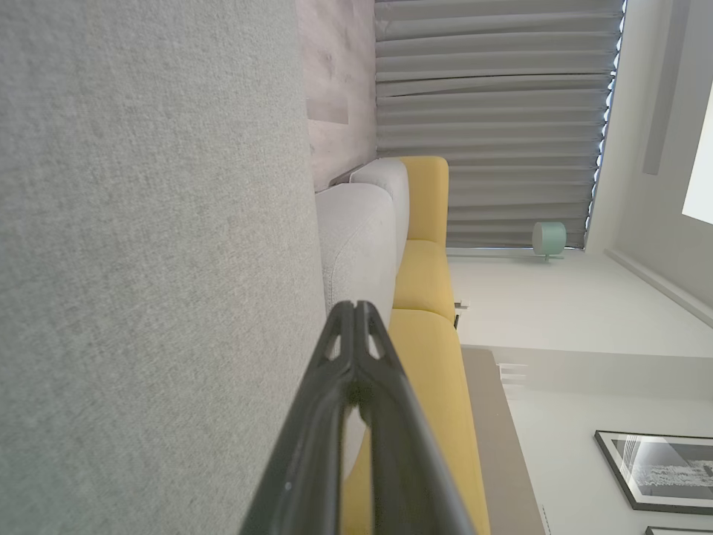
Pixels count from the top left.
Prompt: Where along the depth axis is the point at column 482, row 335, counting from the camera?
Response: 2.10 metres

Prompt: What's the distance from my viewpoint to the point at column 398, row 47?
Response: 3.22 metres

Prompt: Depth order question: does the point at column 534, row 392 come after the point at column 601, row 118 going away from the camera?
Response: no

Prompt: If you measured from the camera, would the point at column 96, row 241 or the point at column 351, row 135 be closer?
Response: the point at column 96, row 241

Prompt: what depth is the point at column 193, row 516 at
Response: 0.16 metres

Prompt: Now find how far the point at column 351, row 135 is from the point at column 534, row 392.
Response: 1.88 metres

